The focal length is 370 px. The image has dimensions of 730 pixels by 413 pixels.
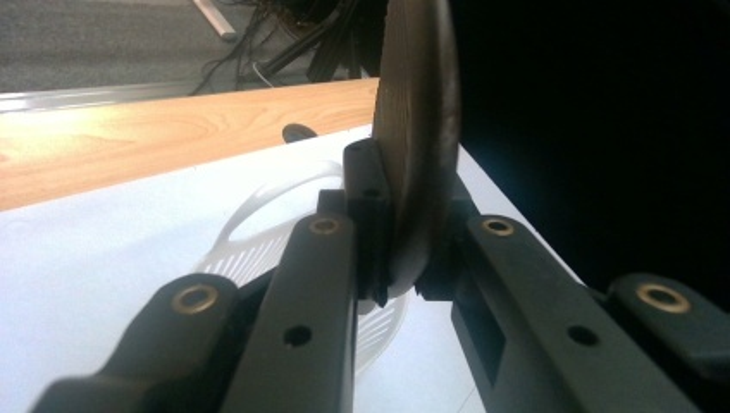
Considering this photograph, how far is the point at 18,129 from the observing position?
287 millimetres

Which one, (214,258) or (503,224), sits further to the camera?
(214,258)

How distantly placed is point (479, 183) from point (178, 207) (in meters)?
0.41

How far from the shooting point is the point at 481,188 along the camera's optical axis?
1.764 ft

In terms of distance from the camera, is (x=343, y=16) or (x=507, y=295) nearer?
(x=507, y=295)

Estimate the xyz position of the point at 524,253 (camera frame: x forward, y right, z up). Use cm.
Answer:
(7.2, 3.1, -0.9)

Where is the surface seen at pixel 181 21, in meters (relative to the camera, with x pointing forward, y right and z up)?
(1.412, -0.693, 0.705)

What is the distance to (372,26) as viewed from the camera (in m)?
1.44

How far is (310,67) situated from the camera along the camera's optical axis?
155.0cm

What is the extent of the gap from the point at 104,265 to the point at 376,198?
0.789 ft

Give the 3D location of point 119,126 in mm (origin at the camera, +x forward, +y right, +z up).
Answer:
(332, -218, 71)

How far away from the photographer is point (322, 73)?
152.5 centimetres

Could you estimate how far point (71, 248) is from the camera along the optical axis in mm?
242

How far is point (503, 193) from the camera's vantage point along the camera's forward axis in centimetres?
60.9

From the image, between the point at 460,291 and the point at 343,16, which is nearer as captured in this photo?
the point at 460,291

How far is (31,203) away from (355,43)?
1381 mm

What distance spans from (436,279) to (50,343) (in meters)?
0.24

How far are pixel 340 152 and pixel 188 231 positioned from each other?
197 millimetres

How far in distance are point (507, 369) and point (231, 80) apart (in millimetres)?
1471

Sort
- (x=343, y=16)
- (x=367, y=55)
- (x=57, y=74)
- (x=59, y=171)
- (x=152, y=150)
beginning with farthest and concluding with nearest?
(x=367, y=55) → (x=343, y=16) → (x=57, y=74) → (x=152, y=150) → (x=59, y=171)

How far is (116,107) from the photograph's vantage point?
1.121 feet

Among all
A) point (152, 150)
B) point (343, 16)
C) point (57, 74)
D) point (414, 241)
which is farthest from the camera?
point (343, 16)

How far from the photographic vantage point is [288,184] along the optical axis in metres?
0.18
